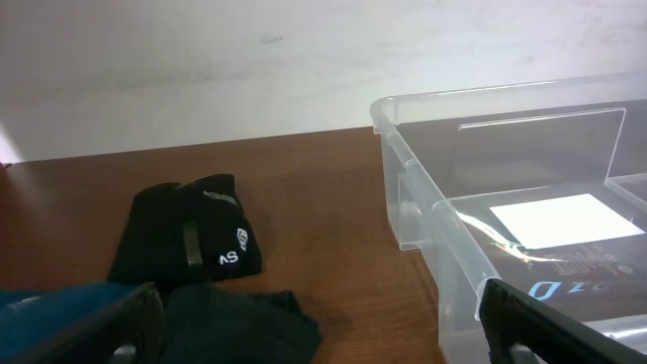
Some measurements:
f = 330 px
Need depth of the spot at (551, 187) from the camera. Roughly 40 centimeters.
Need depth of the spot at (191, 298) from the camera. Roughly 26 centimeters.
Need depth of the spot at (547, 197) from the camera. Roughly 39 centimeters.
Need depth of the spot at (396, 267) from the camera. Roughly 32 centimeters.
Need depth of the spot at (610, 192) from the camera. Roughly 39 centimeters.
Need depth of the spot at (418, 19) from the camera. Roughly 54 centimeters.
